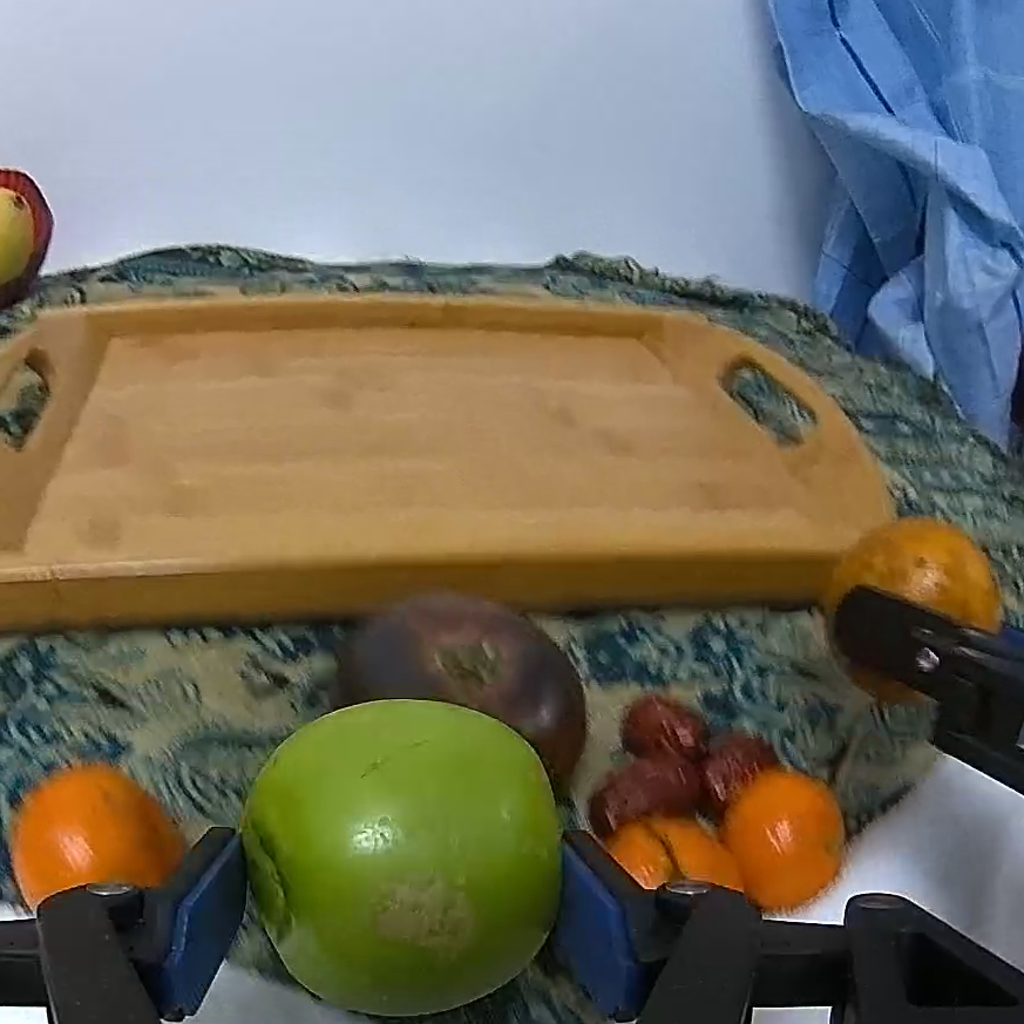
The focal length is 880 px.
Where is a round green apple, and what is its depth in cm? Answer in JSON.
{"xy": [398, 829], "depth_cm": 12.7}
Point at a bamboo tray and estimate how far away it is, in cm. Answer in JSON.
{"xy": [222, 459], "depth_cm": 33.8}
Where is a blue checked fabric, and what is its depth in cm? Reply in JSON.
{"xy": [984, 67], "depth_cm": 54.4}
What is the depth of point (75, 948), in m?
0.085
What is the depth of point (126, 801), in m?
0.184
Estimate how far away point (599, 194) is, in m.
0.764
